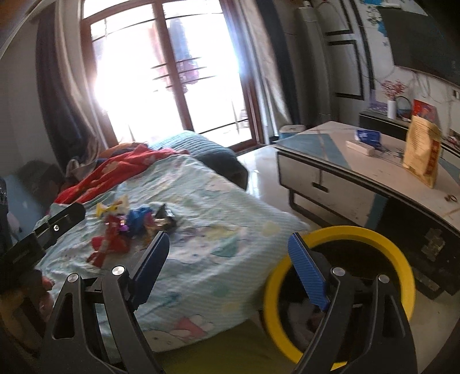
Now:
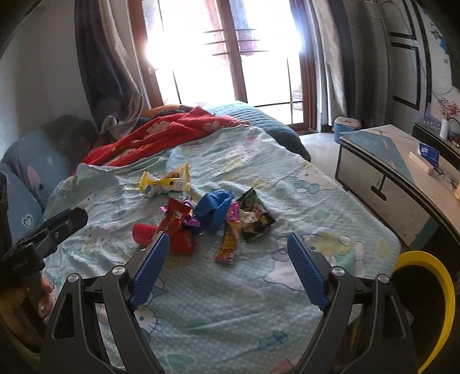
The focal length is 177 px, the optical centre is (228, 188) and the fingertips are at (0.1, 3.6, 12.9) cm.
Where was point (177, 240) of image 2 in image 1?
[116, 242]
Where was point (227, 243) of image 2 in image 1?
[145, 240]
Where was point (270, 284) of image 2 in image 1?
[168, 260]
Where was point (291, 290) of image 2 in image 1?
[182, 263]
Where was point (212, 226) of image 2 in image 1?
[136, 230]
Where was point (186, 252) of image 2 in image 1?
[124, 250]
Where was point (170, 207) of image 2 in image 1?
[109, 221]
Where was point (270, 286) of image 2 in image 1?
[168, 262]
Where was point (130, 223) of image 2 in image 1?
[91, 240]
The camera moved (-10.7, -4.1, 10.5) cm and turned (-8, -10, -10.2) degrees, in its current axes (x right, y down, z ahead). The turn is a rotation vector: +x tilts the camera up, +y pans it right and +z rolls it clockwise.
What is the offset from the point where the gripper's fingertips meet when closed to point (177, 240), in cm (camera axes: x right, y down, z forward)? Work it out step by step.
Same point in image 1: (116, 242)
Lens distortion: too large to triangulate
Depth by eye ≈ 21.1 cm
Right of the camera ≈ -6.5 cm
Down from the camera ≈ 6.5 cm
Offset = (right, down, depth) - fingertips = (-6.5, 6.5, 21.1) - (0.1, 3.6, 12.9) = (-6.6, 2.9, 8.2) cm
Between the fingers? no
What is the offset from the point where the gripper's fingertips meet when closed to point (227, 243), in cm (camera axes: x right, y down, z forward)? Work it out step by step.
Same point in image 1: (145, 240)
Lens distortion: too large to triangulate
Depth by eye ≈ 21.8 cm
Right of the camera ≈ -0.2 cm
Down from the camera ≈ 7.0 cm
Offset = (right, down, depth) - fingertips = (-0.2, 7.0, 21.8) - (0.1, 3.6, 12.9) = (-0.3, 3.4, 8.9) cm
Between the fingers? no
